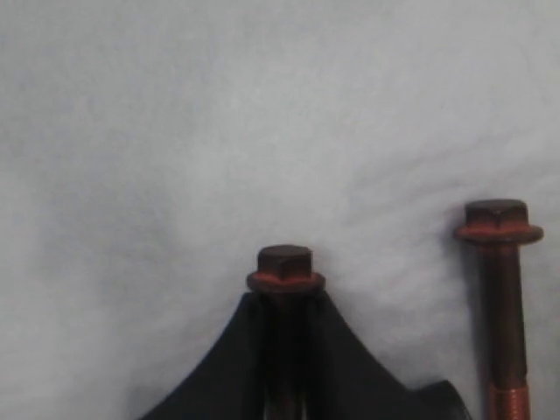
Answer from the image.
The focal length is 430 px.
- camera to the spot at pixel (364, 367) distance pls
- 7.4 cm.
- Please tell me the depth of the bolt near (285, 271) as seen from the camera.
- 10.1 cm.
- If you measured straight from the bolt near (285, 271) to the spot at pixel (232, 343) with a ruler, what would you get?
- 2.4 cm.
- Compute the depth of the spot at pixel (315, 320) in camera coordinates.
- 9.0 cm.
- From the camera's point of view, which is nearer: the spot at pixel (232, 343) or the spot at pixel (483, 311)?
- The spot at pixel (232, 343).
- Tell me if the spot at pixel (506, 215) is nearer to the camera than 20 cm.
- Yes.
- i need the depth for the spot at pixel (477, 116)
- 11.4 cm.
